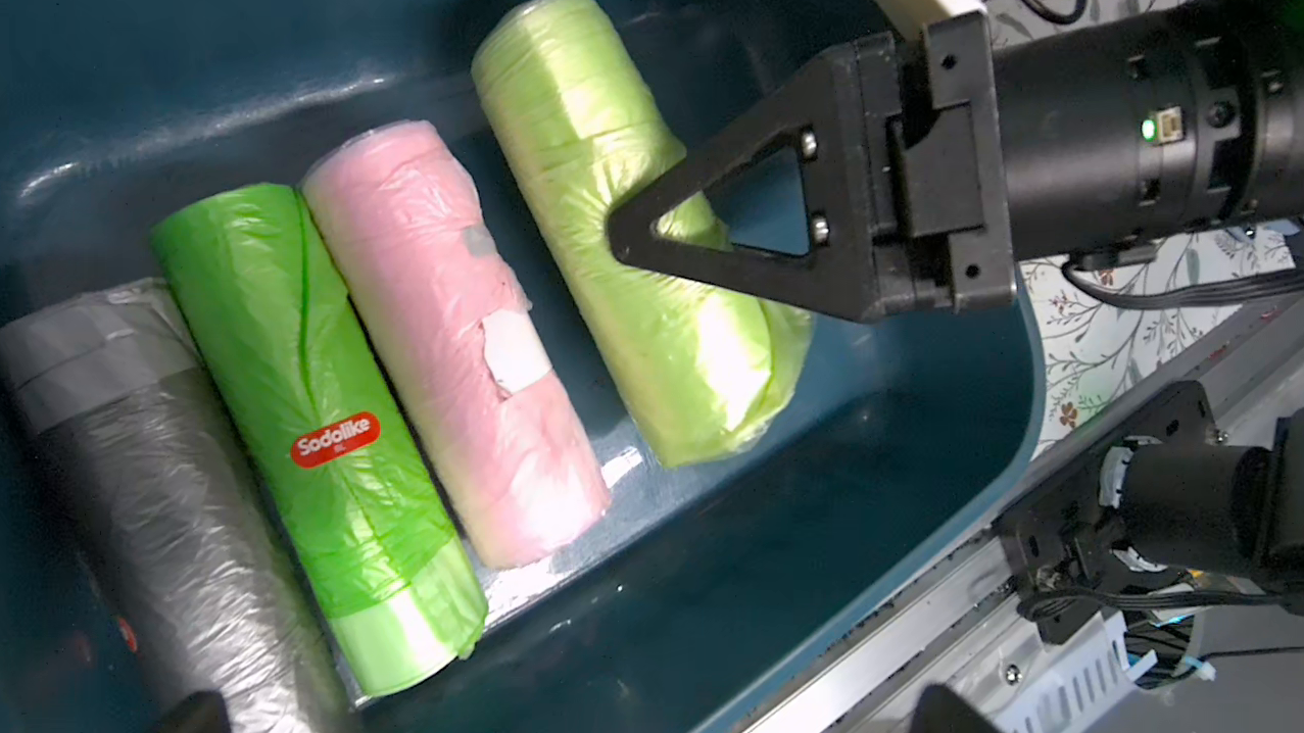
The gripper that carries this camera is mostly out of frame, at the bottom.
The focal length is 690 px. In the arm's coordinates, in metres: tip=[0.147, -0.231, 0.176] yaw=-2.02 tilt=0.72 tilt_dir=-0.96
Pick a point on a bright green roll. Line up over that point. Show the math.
Bright green roll: at (316, 411)
Going straight down, the gripper lands at: (405, 574)
Offset right in the picture ≈ -0.027 m
Offset up in the picture ≈ 0.044 m
Picture right, in the arm's axes = (cos(yaw), sin(yaw)) = (cos(-2.02), sin(-2.02)) = (-0.434, -0.901)
Picture up, in the arm's axes = (-sin(yaw), cos(yaw)) = (0.901, -0.434)
Move = offset right × picture right + offset up × picture up = -0.027 × (-0.434, -0.901) + 0.044 × (0.901, -0.434) = (0.051, 0.005) m
New position = tip + move = (0.147, -0.231) + (0.051, 0.005) = (0.198, -0.226) m
Length of the move = √(0.051² + 0.005²) = 0.051 m
Lined up already (within 0.02 m)? 0.051 ≥ 0.02, so no
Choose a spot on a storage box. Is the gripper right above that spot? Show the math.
Storage box: at (60, 74)
Going straight down, the gripper lands at: (405, 574)
Offset right in the picture ≈ -0.096 m
Offset up in the picture ≈ 0.130 m
Picture right, in the arm's axes = (cos(yaw), sin(yaw)) = (cos(-2.02), sin(-2.02)) = (-0.434, -0.901)
Picture up, in the arm's axes = (-sin(yaw), cos(yaw)) = (0.901, -0.434)
Move = offset right × picture right + offset up × picture up = -0.096 × (-0.434, -0.901) + 0.130 × (0.901, -0.434) = (0.159, 0.030) m
New position = tip + move = (0.147, -0.231) + (0.159, 0.030) = (0.306, -0.201) m
Length of the move = √(0.159² + 0.030²) = 0.162 m
Lined up (within 0.02 m)? 0.162 ≥ 0.02, so no
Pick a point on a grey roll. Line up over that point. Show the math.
Grey roll: at (178, 487)
Going straight down, the gripper lands at: (405, 574)
Offset right in the picture ≈ -0.060 m
Offset up in the picture ≈ 0.025 m
Picture right, in the arm's axes = (cos(yaw), sin(yaw)) = (cos(-2.02), sin(-2.02)) = (-0.434, -0.901)
Picture up, in the arm's axes = (-sin(yaw), cos(yaw)) = (0.901, -0.434)
Move = offset right × picture right + offset up × picture up = -0.060 × (-0.434, -0.901) + 0.025 × (0.901, -0.434) = (0.049, 0.043) m
New position = tip + move = (0.147, -0.231) + (0.049, 0.043) = (0.196, -0.188) m
Length of the move = √(0.049² + 0.043²) = 0.065 m
Lined up already (within 0.02 m)? 0.065 ≥ 0.02, so no
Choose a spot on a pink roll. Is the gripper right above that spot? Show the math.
Pink roll: at (453, 349)
Going straight down, the gripper lands at: (405, 574)
Offset right in the picture ≈ 0.010 m
Offset up in the picture ≈ 0.062 m
Picture right, in the arm's axes = (cos(yaw), sin(yaw)) = (cos(-2.02), sin(-2.02)) = (-0.434, -0.901)
Picture up, in the arm's axes = (-sin(yaw), cos(yaw)) = (0.901, -0.434)
Move = offset right × picture right + offset up × picture up = 0.010 × (-0.434, -0.901) + 0.062 × (0.901, -0.434) = (0.052, -0.036) m
New position = tip + move = (0.147, -0.231) + (0.052, -0.036) = (0.199, -0.267) m
Length of the move = √(0.052² + (-0.036)²) = 0.063 m
Lined up (within 0.02 m)? 0.063 ≥ 0.02, so no
